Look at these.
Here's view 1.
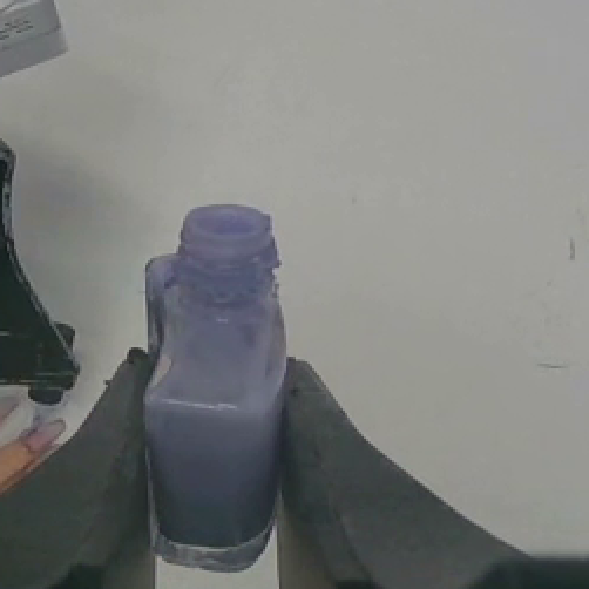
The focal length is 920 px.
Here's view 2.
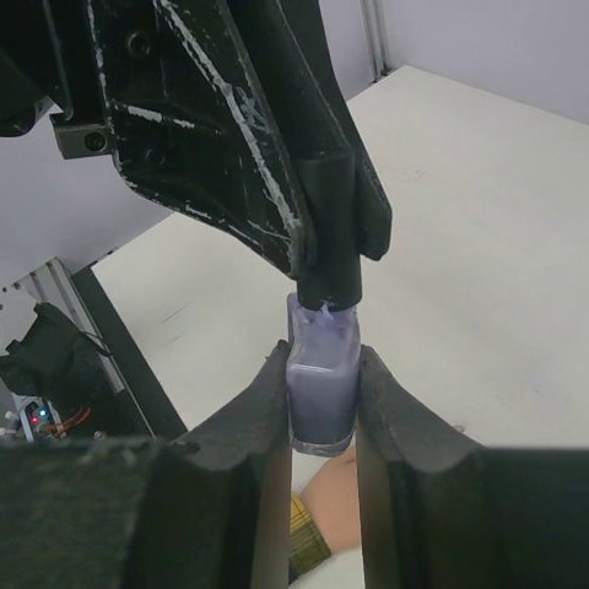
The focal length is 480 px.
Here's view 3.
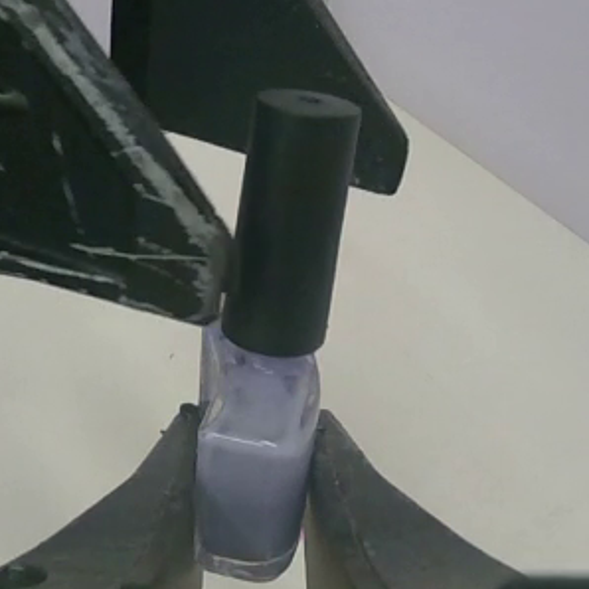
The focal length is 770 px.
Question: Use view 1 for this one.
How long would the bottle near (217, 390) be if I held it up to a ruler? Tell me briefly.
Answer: It comes to about 5.2 cm.

